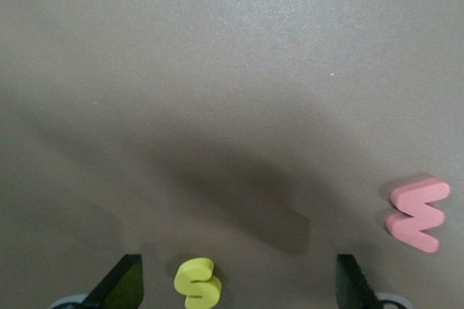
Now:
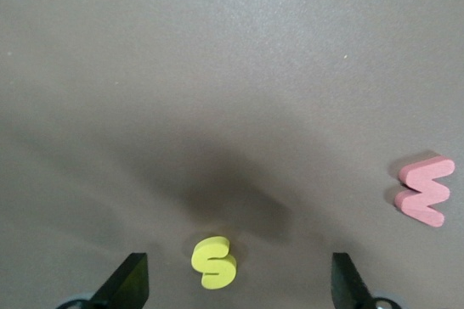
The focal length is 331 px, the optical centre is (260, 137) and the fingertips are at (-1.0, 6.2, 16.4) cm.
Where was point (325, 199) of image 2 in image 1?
[312, 222]
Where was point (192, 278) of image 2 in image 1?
[176, 299]
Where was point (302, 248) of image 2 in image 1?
[290, 270]
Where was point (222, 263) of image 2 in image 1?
[205, 286]
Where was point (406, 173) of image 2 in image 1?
[398, 196]
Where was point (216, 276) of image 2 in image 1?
[199, 299]
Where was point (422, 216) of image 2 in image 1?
[415, 241]
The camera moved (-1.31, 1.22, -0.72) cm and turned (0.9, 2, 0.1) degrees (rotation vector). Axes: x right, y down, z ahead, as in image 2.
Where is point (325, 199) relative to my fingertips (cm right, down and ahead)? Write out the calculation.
Same point in image 1: (312, 222)
Lens distortion: small
Without the rotation = (312, 222) rotated by (-0.9, -2, -0.1) degrees = (301, 227)
Disparity in y = 227 - 199 = 28 px
Pixels from centre = 227 - 137 = 90 px
Depth = (focal length × move down - pixels from centre × move ahead) / disparity = (331 × 1.22 - 90 × (-0.72)) / 28 = (403.82 - (-64.8)) / 28 = 468.62 / 28 = 16.7 cm
Right of the camera = (x - centre x) × depth / focal length = (325 - 260) × 16.7 / 331 = 3.3 cm
Down from the camera = (y - centre y) × depth / focal length = (199 - 137) × 16.7 / 331 = 3.1 cm
From the fingertips = (right, down, depth) - fingertips = (3.3, 3.1, 16.7) - (-1.0, 6.2, 16.4) = (4.3, -3.1, 0.3) cm
Would closing now pinch that exact spot? no
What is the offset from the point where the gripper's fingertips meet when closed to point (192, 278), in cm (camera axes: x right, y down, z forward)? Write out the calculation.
Same point in image 1: (176, 299)
Lens distortion: small
Without the rotation = (176, 299) rotated by (-0.9, -2, -0.1) degrees = (163, 307)
Disparity in x = 163 - 192 = -29 px
Pixels from centre = 163 - 260 = -97 px
Depth = (focal length × move right - pixels from centre × move ahead) / disparity = (331 × (-1.31) - (-97) × (-0.72)) / (-29) = (-433.61 - 69.84) / (-29) = -503.45 / (-29) = 17.4 cm
Right of the camera = (x - centre x) × depth / focal length = (192 - 260) × 17.4 / 331 = -3.6 cm
Down from the camera = (y - centre y) × depth / focal length = (278 - 137) × 17.4 / 331 = 7.4 cm
From the fingertips = (right, down, depth) - fingertips = (-3.6, 7.4, 17.4) - (-1.0, 6.2, 16.4) = (-2.6, 1.2, 1.0) cm
Would closing now pinch that exact spot? maybe
